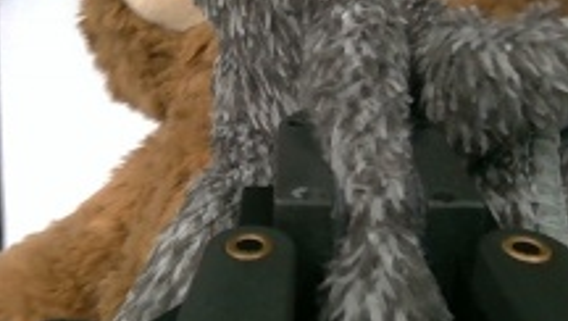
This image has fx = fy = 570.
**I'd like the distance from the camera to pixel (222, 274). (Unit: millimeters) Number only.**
65

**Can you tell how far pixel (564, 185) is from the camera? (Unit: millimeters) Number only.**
96

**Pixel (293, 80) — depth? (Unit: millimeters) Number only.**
101

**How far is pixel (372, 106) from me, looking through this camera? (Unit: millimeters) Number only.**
84

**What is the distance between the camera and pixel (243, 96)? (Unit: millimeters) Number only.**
103

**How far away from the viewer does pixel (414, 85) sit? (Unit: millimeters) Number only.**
98

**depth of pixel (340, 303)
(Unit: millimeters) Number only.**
70

